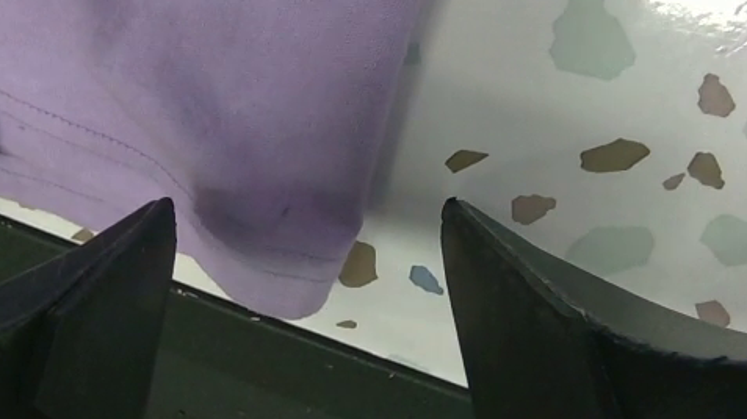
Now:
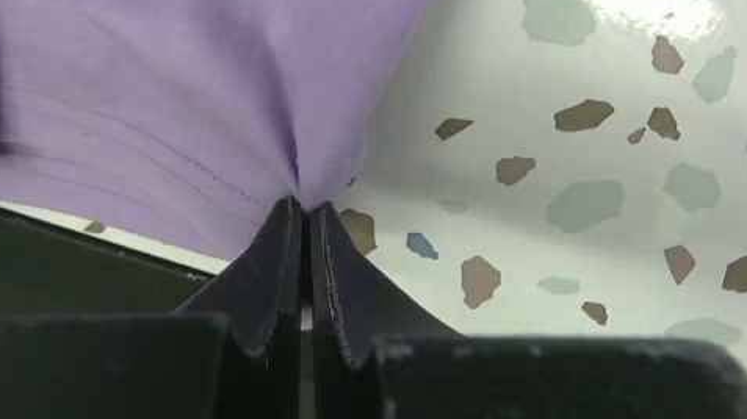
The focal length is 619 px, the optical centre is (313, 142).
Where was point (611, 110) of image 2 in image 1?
[646, 152]
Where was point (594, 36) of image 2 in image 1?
[632, 70]
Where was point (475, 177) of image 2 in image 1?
[487, 213]
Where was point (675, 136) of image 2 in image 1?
[718, 185]
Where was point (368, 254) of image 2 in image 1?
[368, 283]
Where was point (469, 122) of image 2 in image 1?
[483, 155]
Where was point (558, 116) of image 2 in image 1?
[584, 155]
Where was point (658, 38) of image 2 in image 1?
[707, 76]
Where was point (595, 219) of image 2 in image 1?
[620, 266]
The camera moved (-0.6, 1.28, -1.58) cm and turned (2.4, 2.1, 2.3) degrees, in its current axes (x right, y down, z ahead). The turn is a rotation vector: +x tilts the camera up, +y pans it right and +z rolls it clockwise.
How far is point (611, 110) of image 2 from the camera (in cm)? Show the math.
Same point in image 1: (646, 152)
Lens distortion: small
Corrected for the turn = (646, 152) rotated by (-2.4, -2.1, -2.3) degrees = (618, 165)
Shift in y = 165 - 110 = 55 px
Pixels from centre = 165 - 142 = 23 px
Depth = (focal length * move down - pixels from centre * move ahead) / shift = (619 * 1.28 - 23 * (-1.58)) / 55 = (792.32 - (-36.34)) / 55 = 828.66 / 55 = 15.1 cm
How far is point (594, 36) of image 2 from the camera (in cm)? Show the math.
Same point in image 1: (632, 70)
Lens distortion: small
Corrected for the turn = (632, 70) rotated by (-2.4, -2.1, -2.3) degrees = (600, 85)
Shift in y = 85 - 36 = 49 px
Pixels from centre = 85 - 142 = -57 px
Depth = (focal length * move down - pixels from centre * move ahead) / shift = (619 * 1.28 - (-57) * (-1.58)) / 49 = (792.32 - 90.06) / 49 = 702.26 / 49 = 14.3 cm
